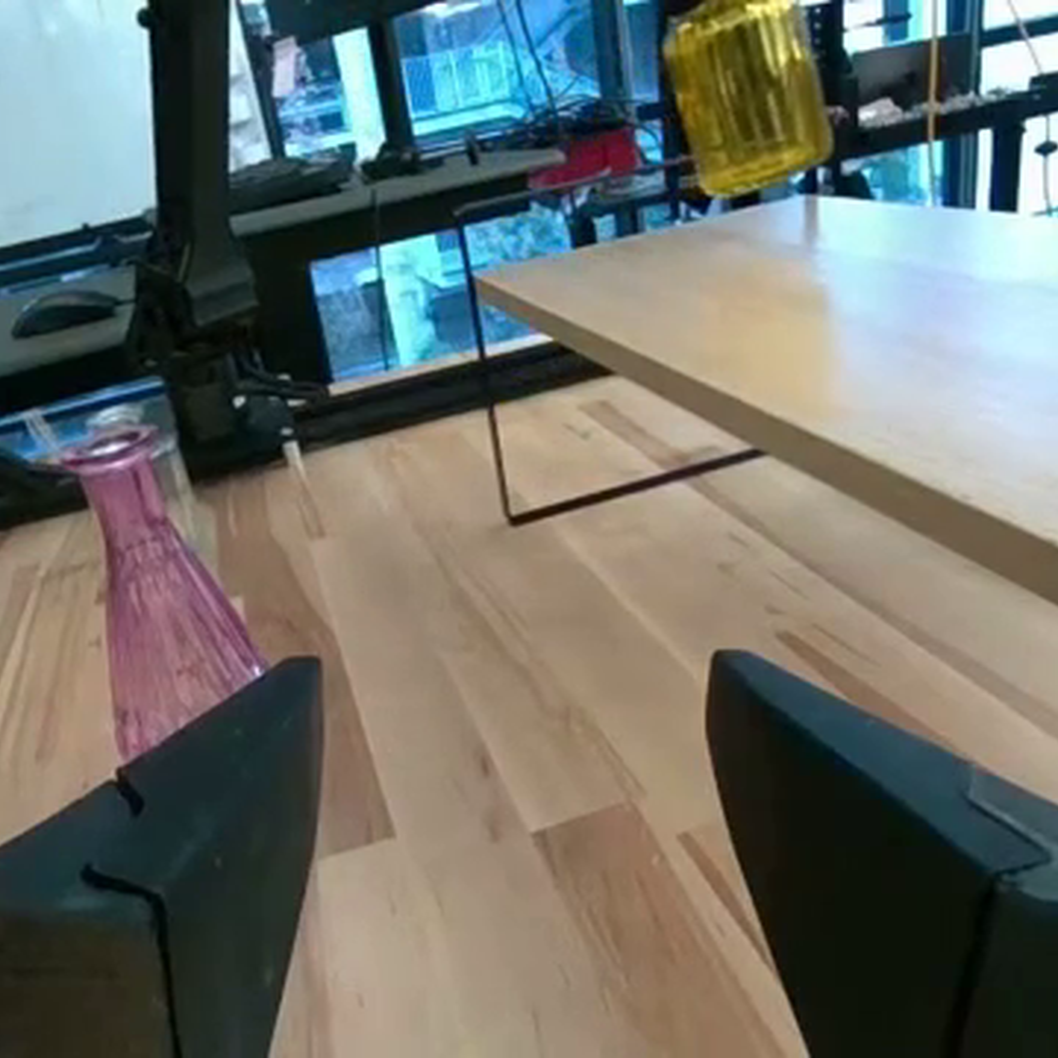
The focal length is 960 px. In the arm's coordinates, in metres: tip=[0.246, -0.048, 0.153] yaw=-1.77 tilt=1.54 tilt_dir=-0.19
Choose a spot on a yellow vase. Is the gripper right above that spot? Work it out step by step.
Yellow vase: pixel (742, 63)
Where the gripper would land: below the picture
Offset right in the picture ≈ 0.142 m
Offset up in the picture ≈ 0.374 m
Picture right, in the arm's axes = (cos(yaw), sin(yaw)) = (cos(-1.77), sin(-1.77)) = (-0.198, -0.980)
Picture up, in the arm's axes = (-sin(yaw), cos(yaw)) = (0.980, -0.198)
Move = offset right × picture right + offset up × picture up = 0.142 × (-0.198, -0.980) + 0.374 × (0.980, -0.198) = (0.338, -0.213) m
Target = tip + move = (0.246, -0.048) + (0.338, -0.213) = (0.584, -0.261) m
Length of the move = √(0.338² + (-0.213)²) = 0.400 m
Lined up (within 0.02 m)? 0.400 ≥ 0.02, so no
